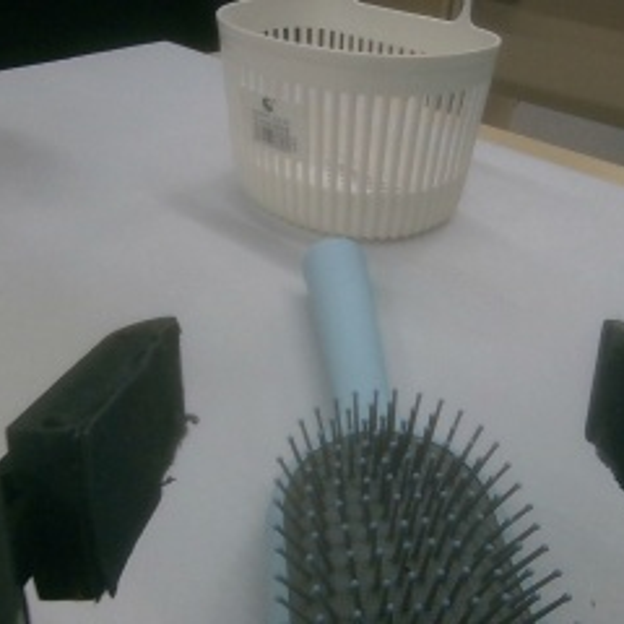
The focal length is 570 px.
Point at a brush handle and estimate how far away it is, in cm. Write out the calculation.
Location: (336, 279)
Opposite edges: (314, 327), (376, 315)
Size in the image = √((376 − 314)² + (327 − 315)²) = 63 px
True size ≈ 2.6 cm
Depth = focal length × true size ÷ size in the image = 570 × 2.6 ÷ 63 = 23.5 cm
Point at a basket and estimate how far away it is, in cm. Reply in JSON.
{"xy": [360, 79], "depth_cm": 25.8}
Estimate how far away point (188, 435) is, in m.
0.207
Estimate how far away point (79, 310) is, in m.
0.261
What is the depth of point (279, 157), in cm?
30.2
